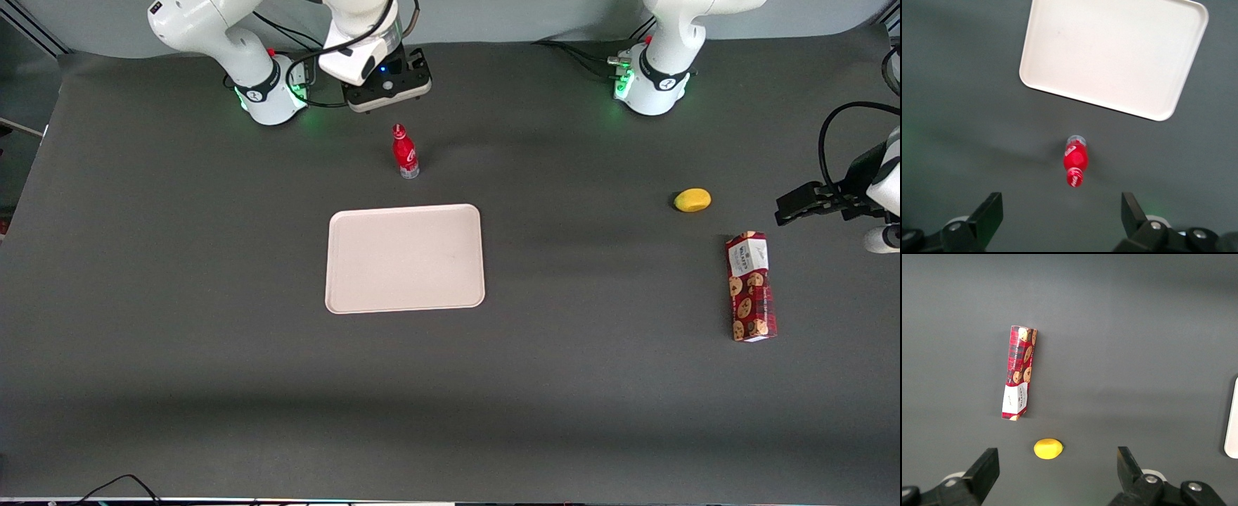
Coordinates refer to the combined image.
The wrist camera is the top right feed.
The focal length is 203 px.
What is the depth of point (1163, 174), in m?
0.532
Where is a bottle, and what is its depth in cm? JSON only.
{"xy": [1075, 160], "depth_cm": 38.7}
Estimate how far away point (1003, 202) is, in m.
0.558
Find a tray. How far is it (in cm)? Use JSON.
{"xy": [1112, 55], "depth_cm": 46.7}
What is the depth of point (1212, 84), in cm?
47.7
